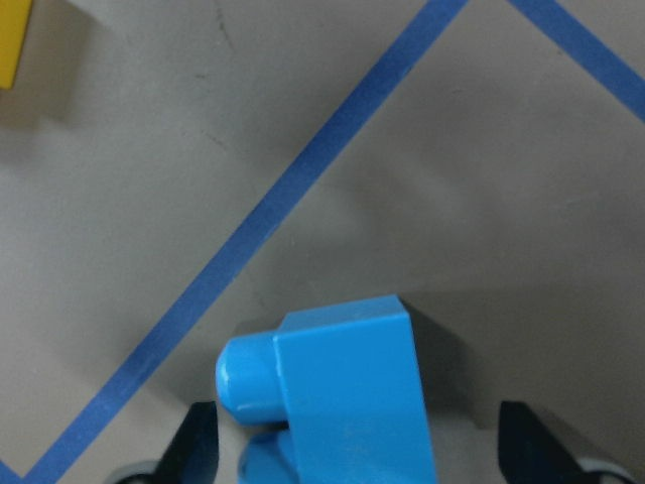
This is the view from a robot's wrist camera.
[request] Of the spot at pixel x=228, y=395 and the spot at pixel x=530, y=353, which one is farther from the camera?
[reply] the spot at pixel x=530, y=353
[request] Can you tell if the spot at pixel x=513, y=171 is more than 8 centimetres away from the camera?
[reply] yes
[request] Distance between the spot at pixel x=513, y=171 and the spot at pixel x=146, y=45 please
Measure in centimetres.
[reply] 12.5 centimetres
[request] From where this photo was taken, how far away is the spot at pixel x=440, y=369, in centimetres?
[reply] 15.5 centimetres
[request] How far into the scene is the spot at pixel x=1, y=252, counting from the camera, in centimetres?
[reply] 15.8 centimetres
[request] What's the distance to the spot at pixel x=247, y=175 from the camera position, in centimetres?
[reply] 15.3 centimetres
